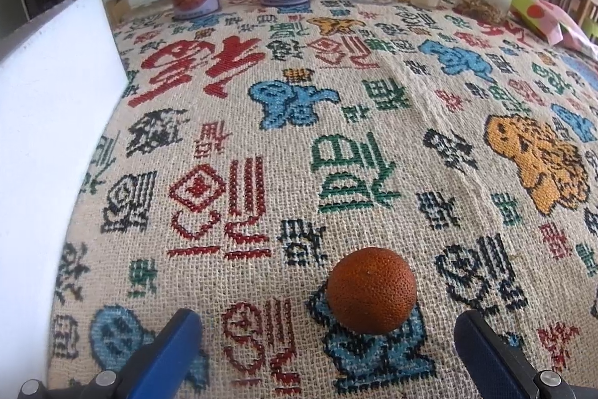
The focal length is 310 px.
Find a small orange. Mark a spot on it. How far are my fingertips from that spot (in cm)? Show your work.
Where the fingertips would meet: at (327, 305), depth ≈ 13.1 cm
Small orange: at (371, 291), depth ≈ 10.0 cm
Ahead = object depth − fingertip depth = 10.0 − 13.1 = -3.1 cm
Right of the fingertips ≈ 1.5 cm
Down from the fingertips ≈ -1.3 cm
Straight-line distance = √(ahead² + right² + down²) = √((-3.1)² + 1.5² + (-1.3)²) = 3.7 cm
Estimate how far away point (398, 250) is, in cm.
13.5
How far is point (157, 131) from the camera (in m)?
0.176
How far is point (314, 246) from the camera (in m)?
0.136
